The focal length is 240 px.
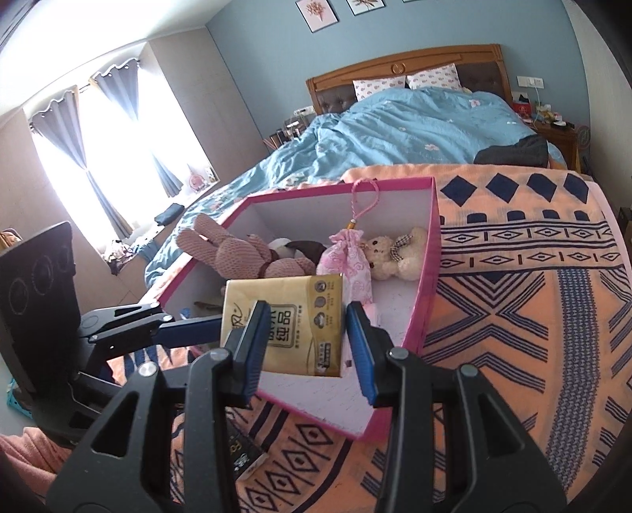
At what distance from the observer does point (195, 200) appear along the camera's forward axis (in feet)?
7.430

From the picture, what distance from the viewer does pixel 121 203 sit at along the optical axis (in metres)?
1.884

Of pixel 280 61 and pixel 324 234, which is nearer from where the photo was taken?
pixel 324 234

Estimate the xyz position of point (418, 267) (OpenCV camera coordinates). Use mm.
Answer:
(113, 19, 226)

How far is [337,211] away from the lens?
31.7cm

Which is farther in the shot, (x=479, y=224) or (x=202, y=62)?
(x=202, y=62)

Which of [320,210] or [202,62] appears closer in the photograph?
[320,210]

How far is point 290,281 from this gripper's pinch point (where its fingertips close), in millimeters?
21

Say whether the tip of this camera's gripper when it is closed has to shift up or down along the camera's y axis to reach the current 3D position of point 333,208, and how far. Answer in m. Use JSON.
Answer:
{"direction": "up", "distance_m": 0.089}

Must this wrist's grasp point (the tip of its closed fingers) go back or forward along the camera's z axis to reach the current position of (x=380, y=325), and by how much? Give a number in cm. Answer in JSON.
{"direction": "forward", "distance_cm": 11.3}

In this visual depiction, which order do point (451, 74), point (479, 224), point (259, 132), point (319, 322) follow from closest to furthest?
point (319, 322), point (479, 224), point (451, 74), point (259, 132)

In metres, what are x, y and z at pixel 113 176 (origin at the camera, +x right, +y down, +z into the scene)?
(-1.916, -0.710, 1.769)

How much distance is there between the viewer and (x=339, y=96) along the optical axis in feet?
6.148

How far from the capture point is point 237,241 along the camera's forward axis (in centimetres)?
29.3

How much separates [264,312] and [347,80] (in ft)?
7.345

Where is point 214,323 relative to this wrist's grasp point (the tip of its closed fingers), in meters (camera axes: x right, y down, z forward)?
(-0.060, 0.012, 0.012)

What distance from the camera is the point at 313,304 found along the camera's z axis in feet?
0.396

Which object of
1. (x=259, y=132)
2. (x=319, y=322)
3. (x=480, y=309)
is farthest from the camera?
(x=259, y=132)

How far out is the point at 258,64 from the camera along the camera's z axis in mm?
2101

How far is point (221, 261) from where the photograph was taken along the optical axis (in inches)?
11.20

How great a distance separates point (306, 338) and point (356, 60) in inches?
90.46

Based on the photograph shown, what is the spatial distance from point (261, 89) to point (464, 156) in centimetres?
248.8

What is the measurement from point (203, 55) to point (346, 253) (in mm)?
3158

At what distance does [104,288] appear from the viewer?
1.529 metres

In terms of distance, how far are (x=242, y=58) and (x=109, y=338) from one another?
10.140 ft

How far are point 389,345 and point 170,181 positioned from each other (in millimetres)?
2736

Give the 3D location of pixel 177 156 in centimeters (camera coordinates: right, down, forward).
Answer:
(-142.6, -101.7, 227.7)
